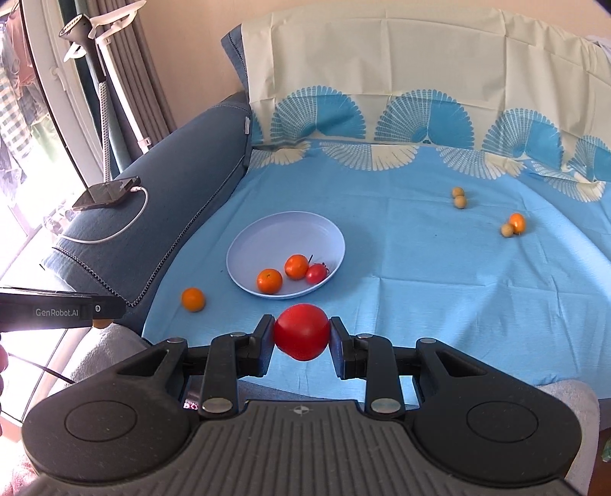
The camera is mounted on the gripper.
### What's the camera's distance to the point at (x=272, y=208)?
Seen from the camera, the point at (x=272, y=208) lies at a depth of 586 mm.

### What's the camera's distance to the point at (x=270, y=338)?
Seen from the camera, the point at (x=270, y=338) lies at a depth of 121 mm.

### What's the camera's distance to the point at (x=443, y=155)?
Seen from the camera, the point at (x=443, y=155) lies at a depth of 615 mm.

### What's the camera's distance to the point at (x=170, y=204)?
Seen from the camera, the point at (x=170, y=204) lies at a depth of 489 mm.

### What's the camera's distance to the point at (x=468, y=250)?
Seen from the camera, the point at (x=468, y=250) lies at a depth of 430 mm.

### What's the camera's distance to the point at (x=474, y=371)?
Seen from the camera, the point at (x=474, y=371) lies at a depth of 69 mm.

